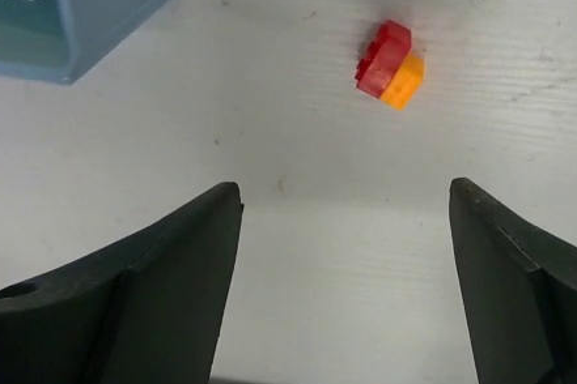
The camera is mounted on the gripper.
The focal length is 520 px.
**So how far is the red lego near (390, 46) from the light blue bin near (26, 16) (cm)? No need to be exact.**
11

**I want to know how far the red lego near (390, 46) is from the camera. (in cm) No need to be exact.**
18

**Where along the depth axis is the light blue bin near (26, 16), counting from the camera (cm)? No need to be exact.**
15

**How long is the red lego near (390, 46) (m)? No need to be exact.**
0.03

